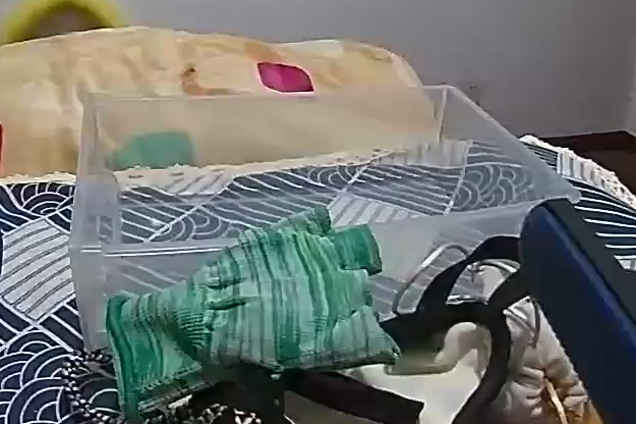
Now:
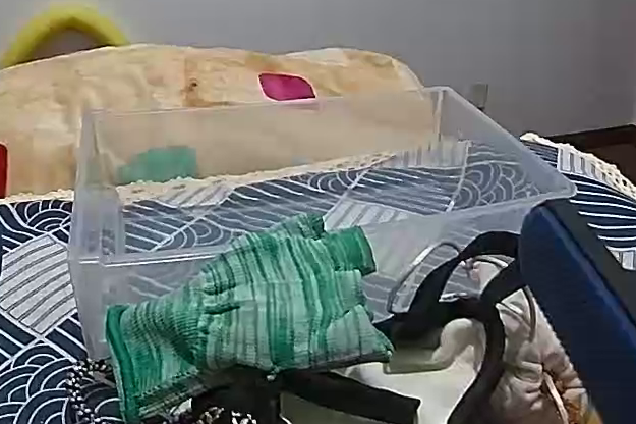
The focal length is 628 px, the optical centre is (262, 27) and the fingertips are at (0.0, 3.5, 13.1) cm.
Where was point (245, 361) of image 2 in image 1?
[249, 359]
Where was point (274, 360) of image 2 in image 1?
[279, 358]
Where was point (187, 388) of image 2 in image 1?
[189, 384]
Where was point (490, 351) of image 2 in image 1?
[495, 357]
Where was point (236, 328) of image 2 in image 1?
[241, 325]
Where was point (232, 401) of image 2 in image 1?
[236, 399]
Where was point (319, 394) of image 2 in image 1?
[322, 394]
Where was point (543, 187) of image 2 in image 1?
[544, 189]
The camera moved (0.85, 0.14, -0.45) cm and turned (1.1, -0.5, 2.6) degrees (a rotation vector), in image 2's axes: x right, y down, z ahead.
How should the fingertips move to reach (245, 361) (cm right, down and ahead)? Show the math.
Match in image 1: (249, 359)
Lens distortion: too large to triangulate
Depth: about 19.1 cm
Right of the camera: about -0.6 cm
Down from the camera: about 11.3 cm
Offset = (right, down, depth) - fingertips = (-0.6, 11.3, 19.1) - (0.0, 3.5, 13.1) = (-0.6, 7.8, 6.0) cm
Would closing now pinch that exact spot? no
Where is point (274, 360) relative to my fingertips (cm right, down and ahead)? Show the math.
Match in image 1: (279, 358)
Lens distortion: too large to triangulate
Depth: about 19.1 cm
Right of the camera: about 0.4 cm
Down from the camera: about 11.3 cm
Offset = (right, down, depth) - fingertips = (0.4, 11.3, 19.1) - (0.0, 3.5, 13.1) = (0.4, 7.8, 6.0) cm
Would closing now pinch that exact spot? no
